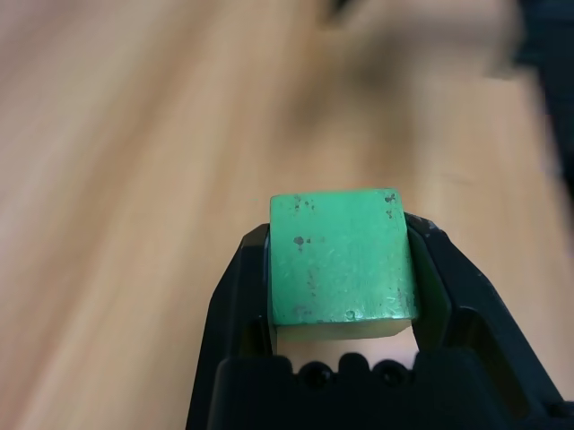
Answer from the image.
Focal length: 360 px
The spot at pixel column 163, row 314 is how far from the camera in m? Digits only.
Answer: 0.209
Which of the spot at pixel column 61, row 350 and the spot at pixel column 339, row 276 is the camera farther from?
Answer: spot at pixel column 61, row 350
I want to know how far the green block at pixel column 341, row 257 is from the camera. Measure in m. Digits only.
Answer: 0.105
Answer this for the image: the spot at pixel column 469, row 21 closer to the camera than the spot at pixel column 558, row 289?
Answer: no
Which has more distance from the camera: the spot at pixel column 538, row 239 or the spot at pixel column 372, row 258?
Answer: spot at pixel column 538, row 239
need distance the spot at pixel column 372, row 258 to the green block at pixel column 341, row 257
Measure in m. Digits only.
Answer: 0.009
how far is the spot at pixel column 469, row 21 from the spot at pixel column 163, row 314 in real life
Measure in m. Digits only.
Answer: 0.377
